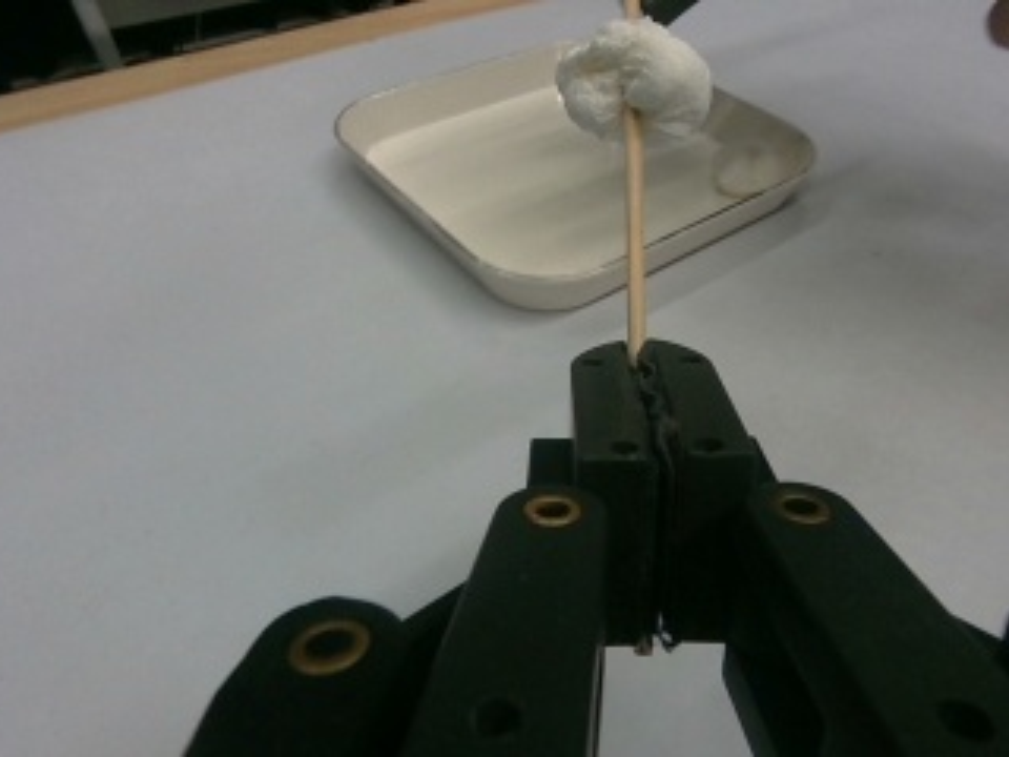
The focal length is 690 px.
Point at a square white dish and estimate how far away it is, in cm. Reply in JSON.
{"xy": [465, 140], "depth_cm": 29.7}
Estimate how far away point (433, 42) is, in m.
0.381
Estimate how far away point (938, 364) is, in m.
0.211
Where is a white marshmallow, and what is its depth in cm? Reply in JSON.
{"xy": [638, 67], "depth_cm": 16.7}
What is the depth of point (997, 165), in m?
0.293
